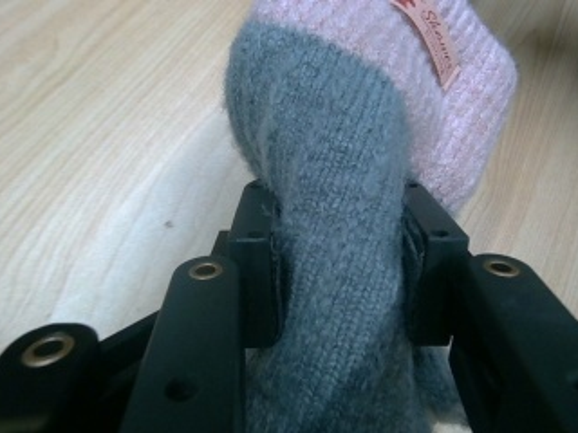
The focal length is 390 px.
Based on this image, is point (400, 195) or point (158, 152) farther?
point (158, 152)

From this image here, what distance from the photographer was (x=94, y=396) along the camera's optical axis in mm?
61

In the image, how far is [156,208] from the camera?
19.2 centimetres

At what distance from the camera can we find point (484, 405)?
0.064m

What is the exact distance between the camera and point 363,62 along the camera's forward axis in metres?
0.084

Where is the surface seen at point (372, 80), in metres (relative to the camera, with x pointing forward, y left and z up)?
(0.084, -0.018, 0.030)

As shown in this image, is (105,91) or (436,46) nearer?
(436,46)

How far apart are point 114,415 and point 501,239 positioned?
196mm

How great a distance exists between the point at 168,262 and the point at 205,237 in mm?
20

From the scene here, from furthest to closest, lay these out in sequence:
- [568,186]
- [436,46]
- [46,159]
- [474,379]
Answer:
[568,186]
[46,159]
[436,46]
[474,379]

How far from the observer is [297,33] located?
85 mm

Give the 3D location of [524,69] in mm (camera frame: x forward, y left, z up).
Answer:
(253, -157, 98)

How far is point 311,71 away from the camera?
8.3cm

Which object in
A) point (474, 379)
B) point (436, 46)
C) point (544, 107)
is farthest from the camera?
point (544, 107)

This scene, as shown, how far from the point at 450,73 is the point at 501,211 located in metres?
0.138

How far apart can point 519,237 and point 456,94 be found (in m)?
0.137

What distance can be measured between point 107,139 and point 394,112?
0.169 m

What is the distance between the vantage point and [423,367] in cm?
8.9

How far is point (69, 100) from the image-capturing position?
21.3 cm

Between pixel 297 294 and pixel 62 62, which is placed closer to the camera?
pixel 297 294

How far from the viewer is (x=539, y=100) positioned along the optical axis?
243 mm

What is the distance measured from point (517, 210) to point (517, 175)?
0.022 m

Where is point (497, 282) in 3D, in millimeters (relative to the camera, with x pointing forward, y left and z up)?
(70, -38, -12)
